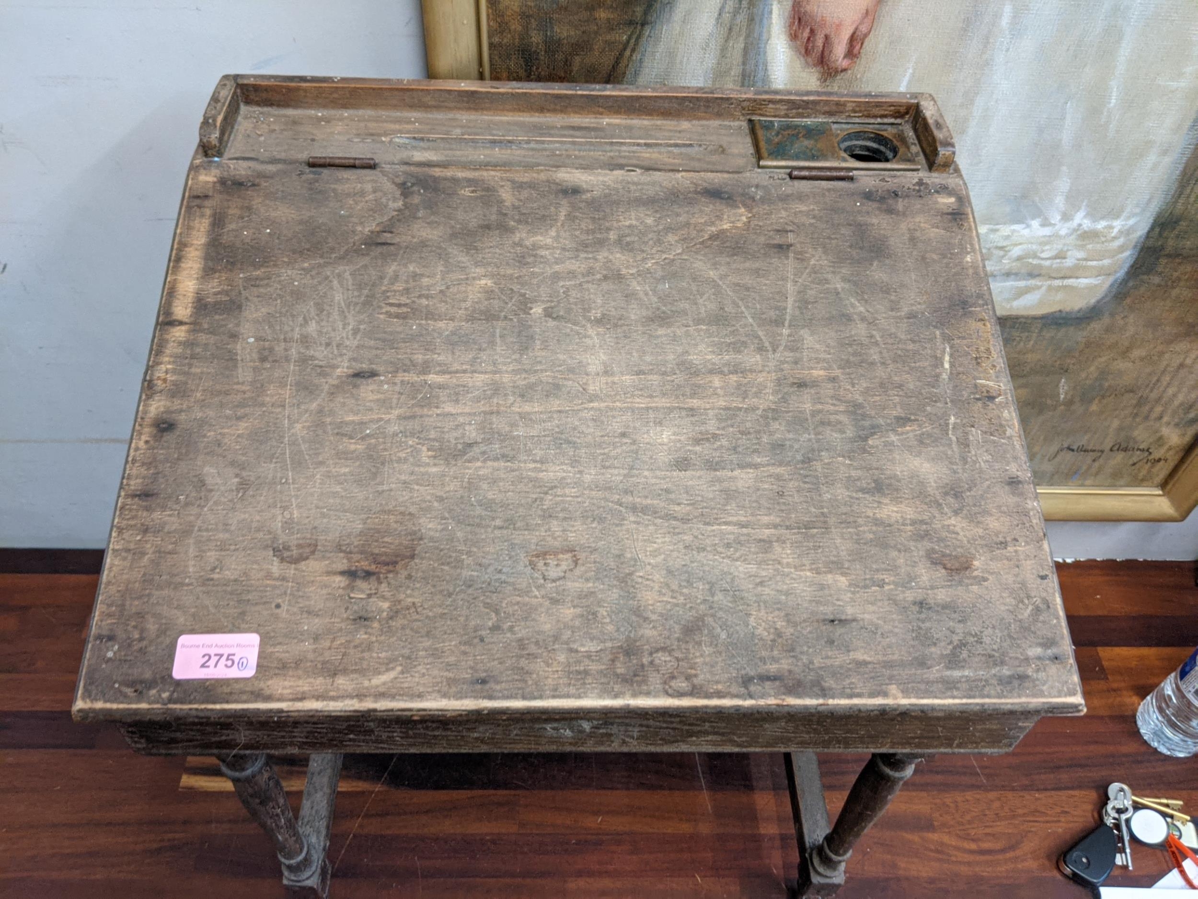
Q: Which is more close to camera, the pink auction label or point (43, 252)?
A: the pink auction label
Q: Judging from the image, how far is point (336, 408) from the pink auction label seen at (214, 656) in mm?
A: 162 millimetres
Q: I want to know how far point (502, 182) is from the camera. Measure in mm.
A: 783 millimetres
